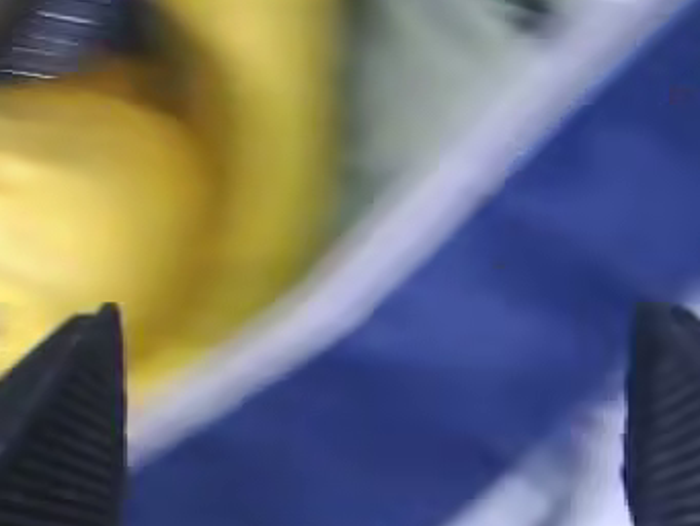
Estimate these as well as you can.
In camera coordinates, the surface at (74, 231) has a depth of 8.3 inches.
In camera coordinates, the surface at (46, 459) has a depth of 3.9 inches.
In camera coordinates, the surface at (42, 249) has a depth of 8.2 inches.
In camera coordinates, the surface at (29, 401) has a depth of 3.8 inches.
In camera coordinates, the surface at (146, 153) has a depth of 8.5 inches.
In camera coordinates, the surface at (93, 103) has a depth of 8.5 inches.
